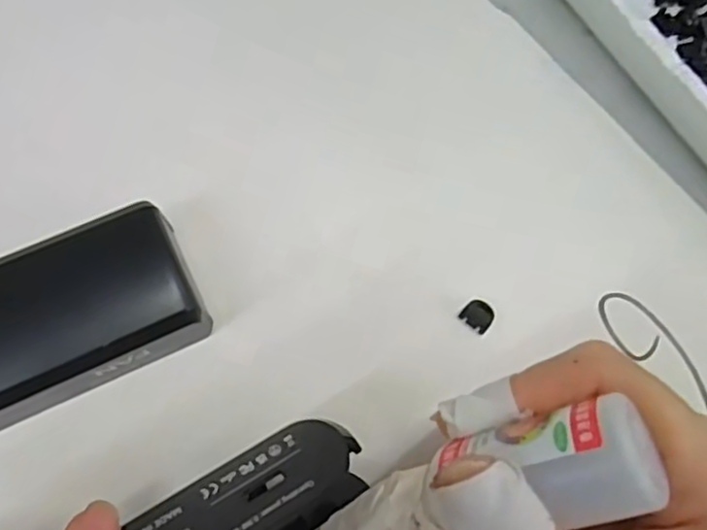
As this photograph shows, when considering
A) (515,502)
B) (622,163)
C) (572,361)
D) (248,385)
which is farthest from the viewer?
(622,163)

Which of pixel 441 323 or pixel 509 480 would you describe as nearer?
pixel 509 480

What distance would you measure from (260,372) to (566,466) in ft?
0.340

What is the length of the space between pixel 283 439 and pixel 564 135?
6.07 inches

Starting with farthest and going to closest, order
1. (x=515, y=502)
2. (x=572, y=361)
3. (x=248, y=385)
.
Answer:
(x=248, y=385)
(x=572, y=361)
(x=515, y=502)

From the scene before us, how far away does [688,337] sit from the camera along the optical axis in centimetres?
21.0

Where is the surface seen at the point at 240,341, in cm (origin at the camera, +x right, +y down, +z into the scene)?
(-3.7, 2.5, 20.5)

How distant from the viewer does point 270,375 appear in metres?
0.201

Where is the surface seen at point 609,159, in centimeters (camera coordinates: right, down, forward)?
(9.4, -3.9, 23.0)

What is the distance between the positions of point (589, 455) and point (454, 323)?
8.5 cm

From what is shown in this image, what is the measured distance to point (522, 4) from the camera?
0.256 m

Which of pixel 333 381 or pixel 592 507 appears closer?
pixel 592 507

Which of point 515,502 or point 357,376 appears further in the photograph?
point 357,376

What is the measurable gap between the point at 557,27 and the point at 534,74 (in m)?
0.024

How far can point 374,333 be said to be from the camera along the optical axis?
208 millimetres

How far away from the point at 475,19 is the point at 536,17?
0.082 feet

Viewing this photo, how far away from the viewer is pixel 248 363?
202mm

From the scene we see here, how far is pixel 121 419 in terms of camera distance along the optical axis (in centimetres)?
19.7

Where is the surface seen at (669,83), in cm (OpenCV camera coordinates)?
(11.4, -6.5, 22.5)

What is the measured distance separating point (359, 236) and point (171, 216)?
6.5 cm

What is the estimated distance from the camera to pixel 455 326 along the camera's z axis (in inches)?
8.17

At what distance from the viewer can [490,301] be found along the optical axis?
209 mm

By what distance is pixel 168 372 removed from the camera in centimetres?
20.1
